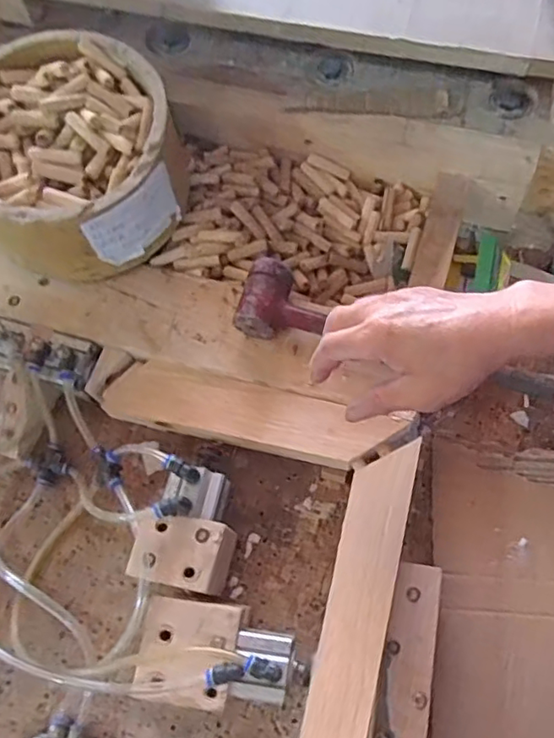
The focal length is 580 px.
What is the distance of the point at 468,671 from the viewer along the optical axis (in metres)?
0.497

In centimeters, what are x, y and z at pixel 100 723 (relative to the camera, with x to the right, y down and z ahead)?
(-16.2, 32.6, 51.1)

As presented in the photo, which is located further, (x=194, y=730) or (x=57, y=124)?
(x=57, y=124)

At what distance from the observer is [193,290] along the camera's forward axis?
2.039 feet

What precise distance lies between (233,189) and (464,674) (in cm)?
55.1

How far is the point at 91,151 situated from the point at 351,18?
278 millimetres

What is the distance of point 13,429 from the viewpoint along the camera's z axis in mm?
604

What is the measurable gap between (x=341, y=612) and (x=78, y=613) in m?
0.267

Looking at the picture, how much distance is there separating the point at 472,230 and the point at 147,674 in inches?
22.67

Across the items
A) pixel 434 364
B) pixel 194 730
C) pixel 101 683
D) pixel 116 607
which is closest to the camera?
pixel 434 364

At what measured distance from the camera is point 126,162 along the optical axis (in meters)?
0.581

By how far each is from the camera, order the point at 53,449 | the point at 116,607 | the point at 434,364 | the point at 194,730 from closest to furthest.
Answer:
the point at 434,364
the point at 194,730
the point at 116,607
the point at 53,449

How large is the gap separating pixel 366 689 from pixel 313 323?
1.082 feet

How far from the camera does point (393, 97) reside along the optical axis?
25.02 inches

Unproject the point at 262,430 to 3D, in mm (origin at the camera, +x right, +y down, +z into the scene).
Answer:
(-14, 61, 556)

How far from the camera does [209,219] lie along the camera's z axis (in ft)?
2.130

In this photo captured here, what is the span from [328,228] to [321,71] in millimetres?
178

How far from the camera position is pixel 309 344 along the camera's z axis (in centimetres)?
58.4

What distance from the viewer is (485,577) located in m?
0.527

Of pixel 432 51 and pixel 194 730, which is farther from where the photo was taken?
pixel 432 51

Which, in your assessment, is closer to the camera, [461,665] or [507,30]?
[461,665]

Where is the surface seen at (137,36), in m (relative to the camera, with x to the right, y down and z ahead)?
(-0.161, -0.382, 0.717)

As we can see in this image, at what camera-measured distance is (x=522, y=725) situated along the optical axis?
1.567ft
